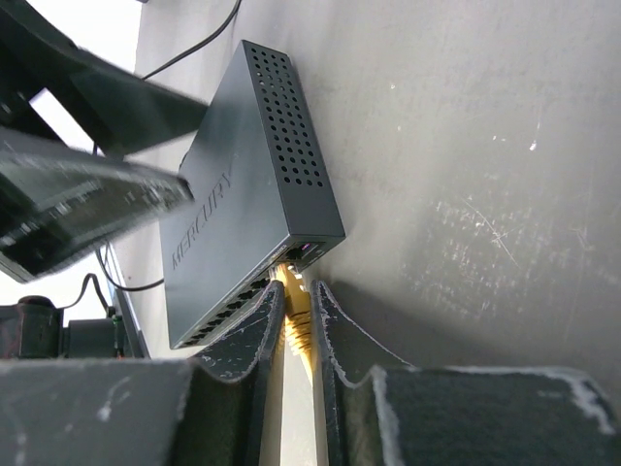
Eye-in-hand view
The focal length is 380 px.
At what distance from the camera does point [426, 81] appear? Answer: 0.117 m.
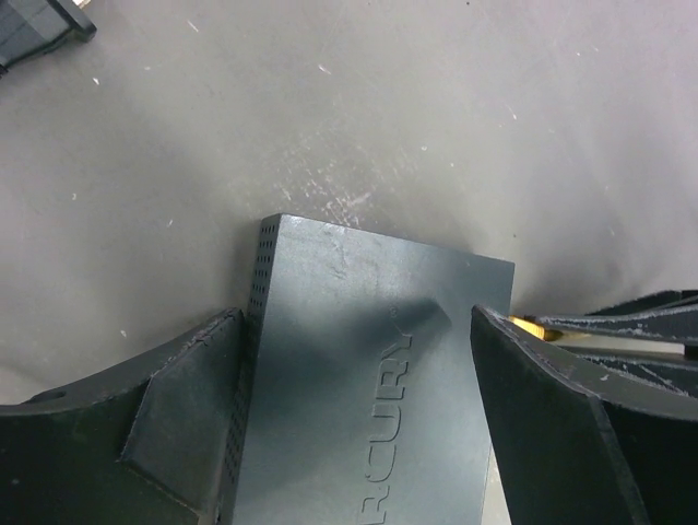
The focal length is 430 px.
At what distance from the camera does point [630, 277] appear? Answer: 0.244 m.
